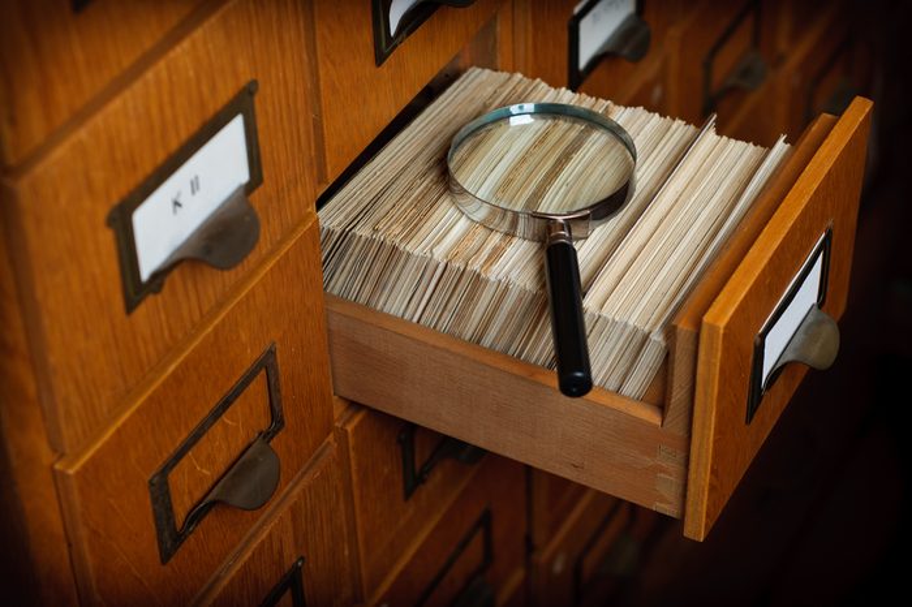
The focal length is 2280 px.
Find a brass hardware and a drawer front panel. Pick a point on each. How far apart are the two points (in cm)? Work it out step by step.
Brass hardware: at (812, 341), depth ≈ 104.5 cm
Drawer front panel: at (756, 306), depth ≈ 97.1 cm
Gap across the image ≈ 3.9 cm
Depth gap = 104.5 - 97.1 = 7.4 cm
Distance = sqrt(gap across the image^2 + depth gap^2) = sqrt(3.9^2 + 7.4^2) = 8.4 cm
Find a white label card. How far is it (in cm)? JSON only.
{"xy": [189, 197], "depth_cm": 89.9}
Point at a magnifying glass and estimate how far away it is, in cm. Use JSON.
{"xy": [546, 199], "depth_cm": 102.8}
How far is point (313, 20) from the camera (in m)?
0.958
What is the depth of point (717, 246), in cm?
100.6
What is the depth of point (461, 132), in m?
1.063
